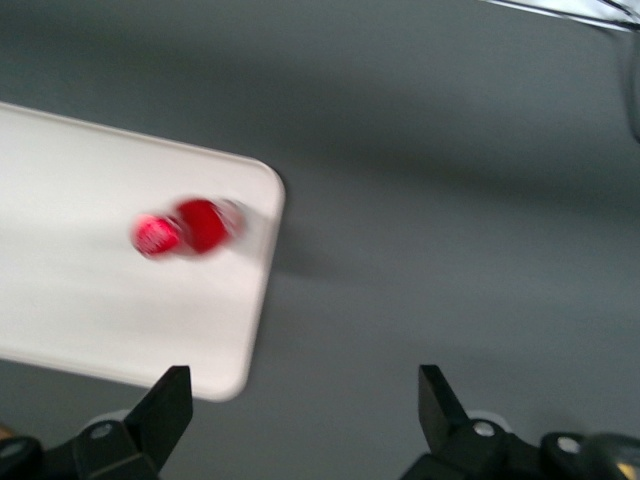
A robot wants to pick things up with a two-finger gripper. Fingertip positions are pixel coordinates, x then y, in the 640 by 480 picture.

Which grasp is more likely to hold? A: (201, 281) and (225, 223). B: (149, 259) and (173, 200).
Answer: B

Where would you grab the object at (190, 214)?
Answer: [[176, 198], [192, 264]]

